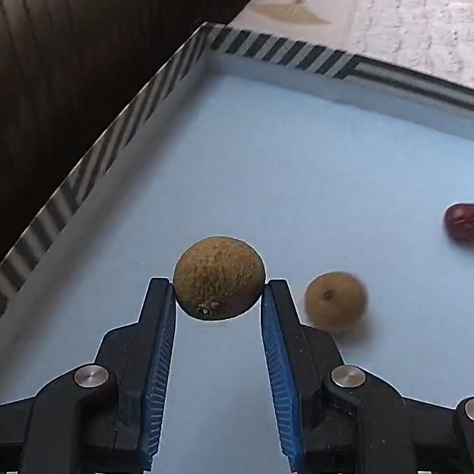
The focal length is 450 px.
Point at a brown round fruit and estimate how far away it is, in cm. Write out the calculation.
Position in the image: (219, 276)
Edge pixels: (173, 278), (264, 278)
Span in pixels = 264 − 173 = 91 px
Real span ≈ 2.5 cm
Depth = focal length × real span ÷ span in pixels = 450 × 2.5 ÷ 91 = 12.4 cm
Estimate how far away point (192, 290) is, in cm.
11.5
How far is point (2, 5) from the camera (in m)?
0.26
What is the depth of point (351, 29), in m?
0.34
